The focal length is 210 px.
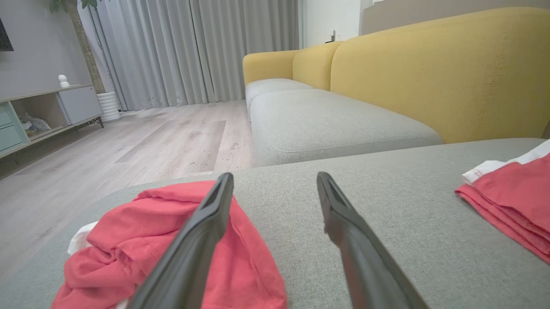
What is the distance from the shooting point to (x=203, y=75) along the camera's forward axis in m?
3.262

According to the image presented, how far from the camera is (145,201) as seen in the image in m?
0.210

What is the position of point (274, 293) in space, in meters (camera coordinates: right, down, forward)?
(-0.001, 0.101, 0.160)

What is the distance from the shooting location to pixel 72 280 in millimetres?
167

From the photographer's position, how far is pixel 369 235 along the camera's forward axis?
0.227 feet

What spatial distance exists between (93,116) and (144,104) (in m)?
1.169

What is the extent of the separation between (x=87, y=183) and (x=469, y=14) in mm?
1901

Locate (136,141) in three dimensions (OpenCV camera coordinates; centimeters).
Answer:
(-121.4, -19.3, 181.6)

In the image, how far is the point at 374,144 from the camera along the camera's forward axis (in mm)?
600

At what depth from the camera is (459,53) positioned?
59.6 centimetres

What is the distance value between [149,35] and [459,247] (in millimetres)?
3887

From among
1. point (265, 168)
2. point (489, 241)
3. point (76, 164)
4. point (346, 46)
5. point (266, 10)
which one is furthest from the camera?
point (266, 10)

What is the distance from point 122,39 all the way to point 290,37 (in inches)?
96.35

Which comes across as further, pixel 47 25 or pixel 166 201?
pixel 47 25

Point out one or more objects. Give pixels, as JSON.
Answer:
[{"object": "crumpled garment", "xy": [169, 237]}, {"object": "folded garment", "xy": [511, 202]}]

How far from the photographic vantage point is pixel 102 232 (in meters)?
0.194

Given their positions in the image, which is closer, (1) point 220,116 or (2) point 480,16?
(2) point 480,16

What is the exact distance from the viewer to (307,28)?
2766mm
